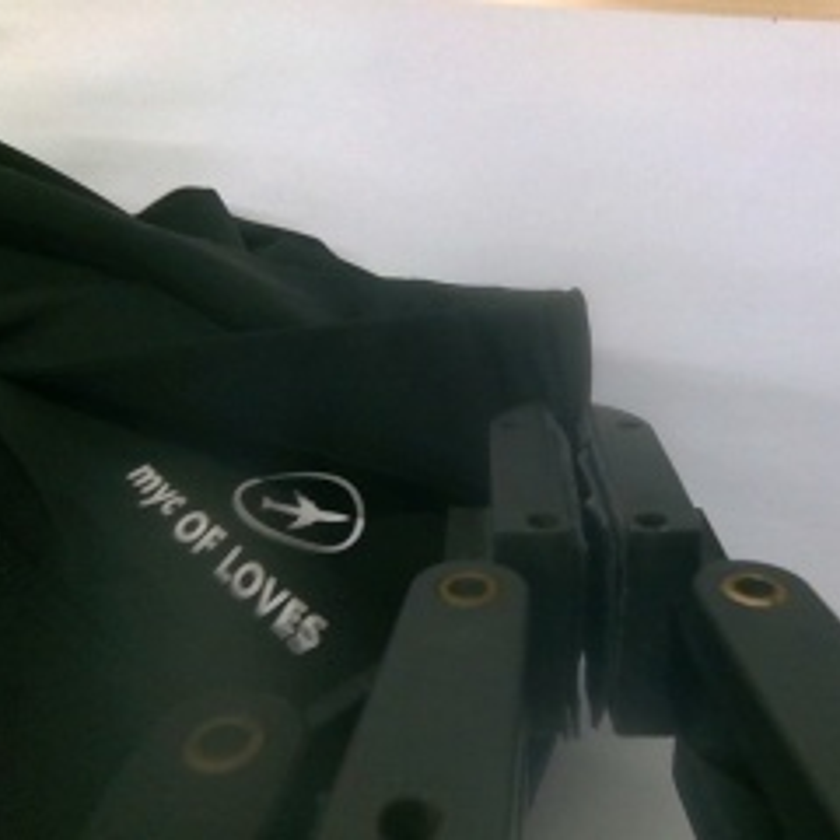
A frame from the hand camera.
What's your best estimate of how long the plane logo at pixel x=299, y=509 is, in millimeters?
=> 25
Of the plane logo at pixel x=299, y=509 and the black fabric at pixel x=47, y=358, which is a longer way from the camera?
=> black fabric
